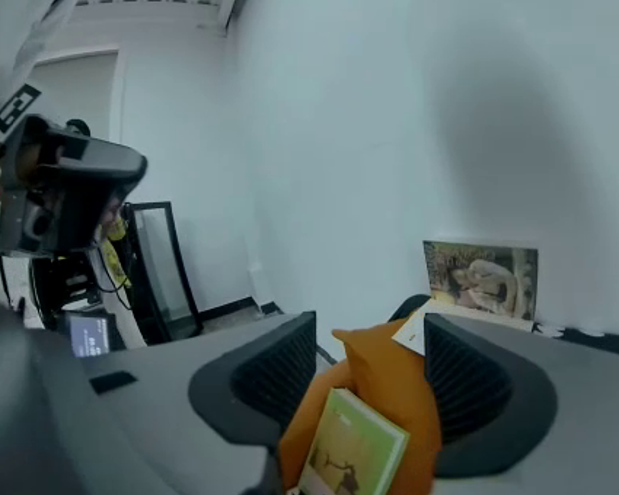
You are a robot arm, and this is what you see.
Operator: Could you estimate how far the point at (546, 323) is from the camera (mm)?
Robot: Roughly 231mm.
Operator: depth from camera for the point at (242, 171)
Use mm.
Robot: The depth is 1722mm.
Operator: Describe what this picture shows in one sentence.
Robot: A black two-jawed gripper reaches over a grey surface toward an orange item and a green-edged book, with an illustrated card or book cover leaning by a pale wall.
Operator: is the point at (188, 272) more distant from the lens than the orange cushion at (392, 371)
Yes or no?
Robot: yes
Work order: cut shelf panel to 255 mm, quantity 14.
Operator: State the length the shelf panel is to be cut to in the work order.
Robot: 255 mm
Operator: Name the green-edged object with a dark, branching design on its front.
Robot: a book
Operator: what is distance of the point at (233, 222) to the camera
Use mm.
Robot: That's 1920mm.
